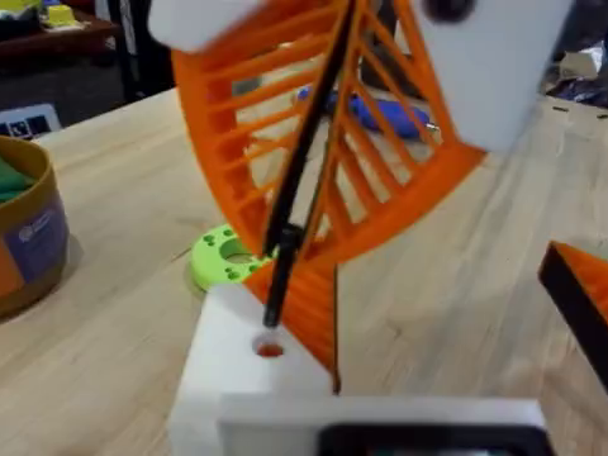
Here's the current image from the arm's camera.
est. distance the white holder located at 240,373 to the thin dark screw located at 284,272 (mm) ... 47
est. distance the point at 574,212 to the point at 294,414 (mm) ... 551
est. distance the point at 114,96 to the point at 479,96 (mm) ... 3322
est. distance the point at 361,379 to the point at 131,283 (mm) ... 215
